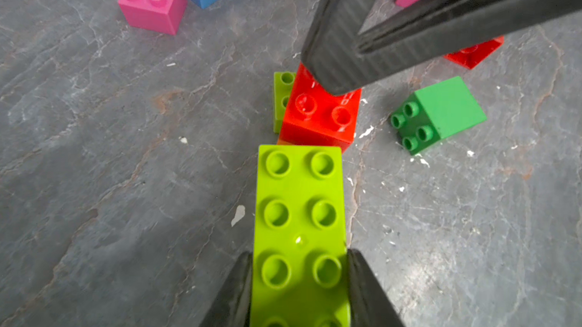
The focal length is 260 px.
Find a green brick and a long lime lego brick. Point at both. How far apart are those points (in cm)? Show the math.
Green brick: at (299, 304), depth ≈ 8.0 cm
Long lime lego brick: at (284, 79), depth ≈ 16.2 cm
Difference in the image plane ≈ 8.0 cm
Depth difference = 16.2 - 8.0 = 8.2 cm
Straight-line distance = sqrt(difference in the image plane^2 + depth difference^2) = sqrt(8.0^2 + 8.2^2) = 11.5 cm
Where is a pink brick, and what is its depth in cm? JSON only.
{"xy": [151, 0], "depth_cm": 16.4}
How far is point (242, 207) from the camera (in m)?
0.149
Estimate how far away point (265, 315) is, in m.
0.078
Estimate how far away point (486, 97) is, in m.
0.210
